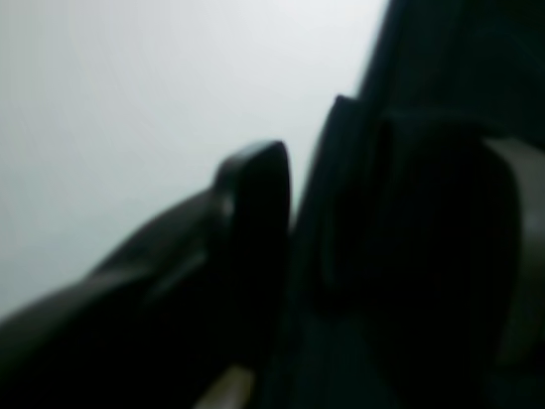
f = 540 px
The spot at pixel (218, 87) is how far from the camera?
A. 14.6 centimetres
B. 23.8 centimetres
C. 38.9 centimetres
A. 14.6 centimetres
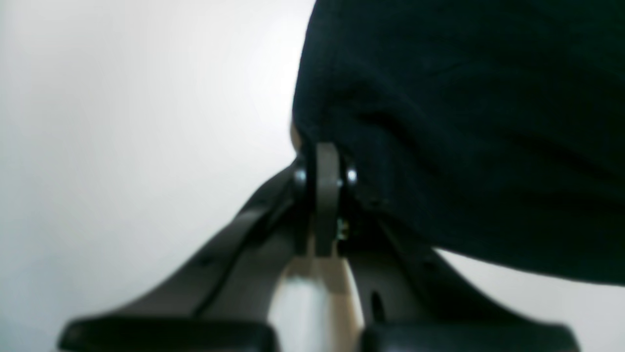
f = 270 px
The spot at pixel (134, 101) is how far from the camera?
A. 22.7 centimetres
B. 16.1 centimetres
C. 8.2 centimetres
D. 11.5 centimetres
D. 11.5 centimetres
